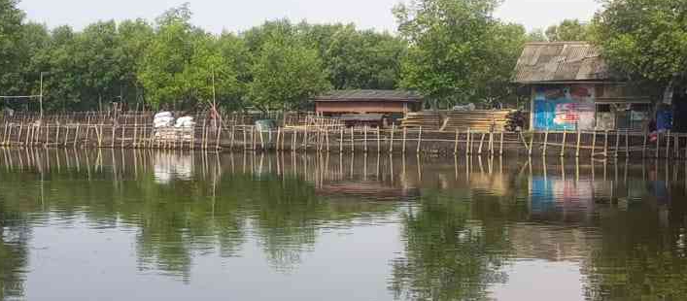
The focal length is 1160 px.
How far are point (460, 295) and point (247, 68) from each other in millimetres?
61547

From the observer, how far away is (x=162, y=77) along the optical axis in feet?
234

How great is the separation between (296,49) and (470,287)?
5699 cm

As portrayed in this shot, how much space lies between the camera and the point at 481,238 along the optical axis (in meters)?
24.4

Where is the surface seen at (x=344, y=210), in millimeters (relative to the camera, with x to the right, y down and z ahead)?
(8, 1567, 30410)

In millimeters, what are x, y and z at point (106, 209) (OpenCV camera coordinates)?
(-6156, 1518, 29596)

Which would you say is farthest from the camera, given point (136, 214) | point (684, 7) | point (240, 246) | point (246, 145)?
point (246, 145)

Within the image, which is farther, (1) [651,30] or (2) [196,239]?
(1) [651,30]

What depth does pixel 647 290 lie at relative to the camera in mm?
17969

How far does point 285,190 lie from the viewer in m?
37.0

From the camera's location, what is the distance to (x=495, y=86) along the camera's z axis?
76.6 meters

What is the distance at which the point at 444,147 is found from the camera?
58.7m

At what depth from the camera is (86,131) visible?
67.0 meters

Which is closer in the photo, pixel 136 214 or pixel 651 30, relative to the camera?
pixel 136 214

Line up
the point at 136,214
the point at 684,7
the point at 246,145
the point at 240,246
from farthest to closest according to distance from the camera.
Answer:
the point at 246,145 → the point at 684,7 → the point at 136,214 → the point at 240,246

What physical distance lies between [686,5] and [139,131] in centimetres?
3084

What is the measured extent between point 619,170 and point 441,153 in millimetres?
12361

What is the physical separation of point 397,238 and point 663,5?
96.4ft

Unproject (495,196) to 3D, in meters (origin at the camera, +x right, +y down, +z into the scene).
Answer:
(4.43, 1.39, 34.97)

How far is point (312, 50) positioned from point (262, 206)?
146ft

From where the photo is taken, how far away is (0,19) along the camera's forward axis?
68.7 metres

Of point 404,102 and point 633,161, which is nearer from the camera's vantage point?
point 633,161

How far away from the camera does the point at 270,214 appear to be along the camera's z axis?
2912 cm
